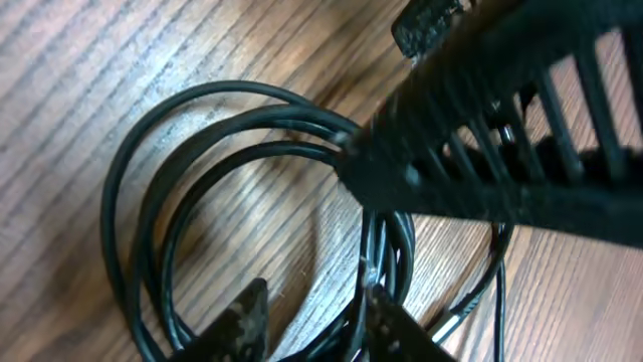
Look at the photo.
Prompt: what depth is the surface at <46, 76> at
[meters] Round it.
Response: 0.10 m

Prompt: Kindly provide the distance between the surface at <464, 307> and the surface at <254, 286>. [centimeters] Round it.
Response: 13 cm

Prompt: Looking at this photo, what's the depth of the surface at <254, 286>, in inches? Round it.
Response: 3 in

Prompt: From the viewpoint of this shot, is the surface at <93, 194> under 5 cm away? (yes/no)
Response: no

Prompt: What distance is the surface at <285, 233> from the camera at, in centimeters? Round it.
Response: 14 cm

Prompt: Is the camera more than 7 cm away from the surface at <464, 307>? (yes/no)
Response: yes

